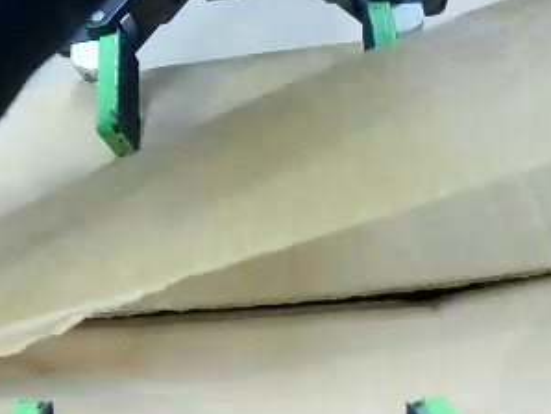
Not the pixel distance, the real one: how far is the surface at (x=21, y=121) from the surface at (x=32, y=135)?
=> 0.024 m
What's the range from the camera to the surface at (x=24, y=366)?
=> 0.290 m
Tell me how far into the scene the surface at (x=502, y=248) sits, measured from the camera.
=> 0.300 m
What distance is there between the surface at (x=24, y=366) and the surface at (x=492, y=396)?
=> 0.209 m
Which object has the greater depth, the surface at (x=276, y=26) or the surface at (x=220, y=387)?
=> the surface at (x=276, y=26)
how far away is the surface at (x=220, y=387) from the surface at (x=502, y=248)
=> 0.143 m
Estimate the distance between the camera and the surface at (x=32, y=135).
=> 0.416 m
